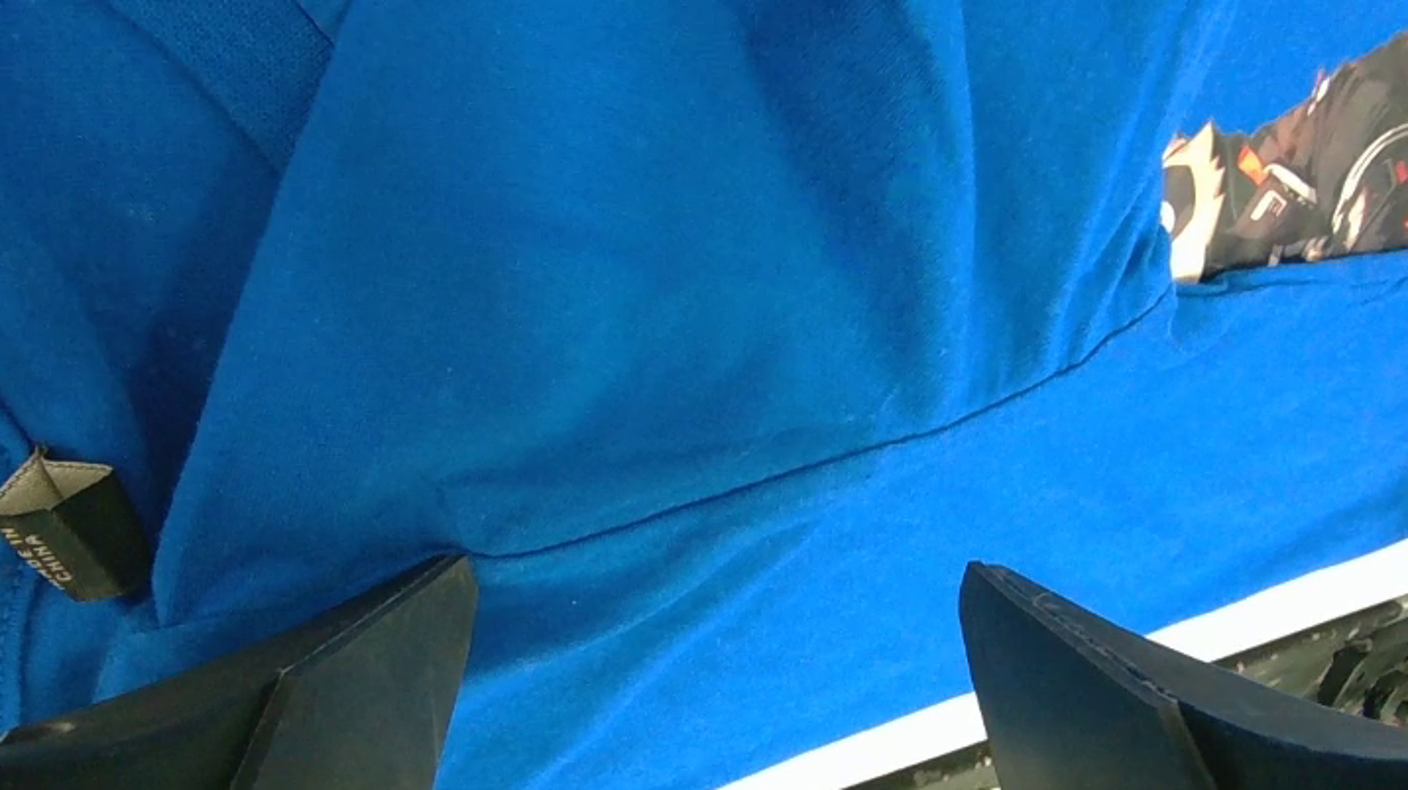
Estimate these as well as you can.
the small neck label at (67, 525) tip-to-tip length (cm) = 2.3
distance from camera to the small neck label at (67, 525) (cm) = 11.4
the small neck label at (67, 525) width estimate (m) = 0.016
